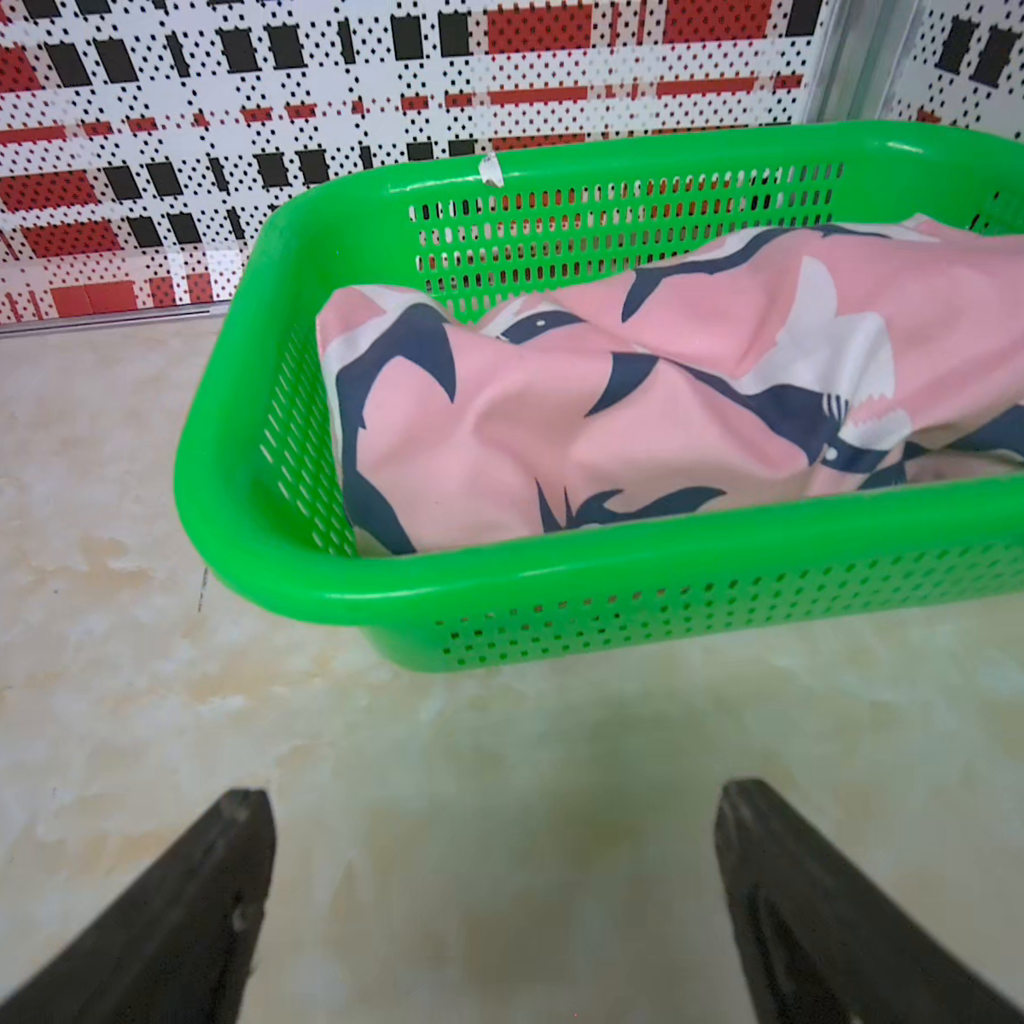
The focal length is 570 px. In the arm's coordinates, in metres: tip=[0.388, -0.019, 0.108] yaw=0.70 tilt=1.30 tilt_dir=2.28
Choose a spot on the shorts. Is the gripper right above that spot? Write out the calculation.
Shorts: at (683, 391)
Going straight down, the gripper lands at: (504, 979)
Error right in the picture: about 0.066 m
Error up in the picture: about 0.134 m
Picture right, in the arm's axes = (cos(yaw), sin(yaw)) = (cos(0.70), sin(0.70)) = (0.765, 0.644)
Picture up, in the arm's axes = (-sin(yaw), cos(yaw)) = (-0.644, 0.765)
Move = error right * picture right + error up * picture up = 0.066 * (0.765, 0.644) + 0.134 * (-0.644, 0.765) = (-0.036, 0.145) m
Goal = tip + move = (0.388, -0.019) + (-0.036, 0.145) = (0.352, 0.126) m
Length of the move = sqrt((-0.036)^2 + 0.145^2) = 0.149 m
Lined up (within 0.02 m)? 0.149 >= 0.02, so no
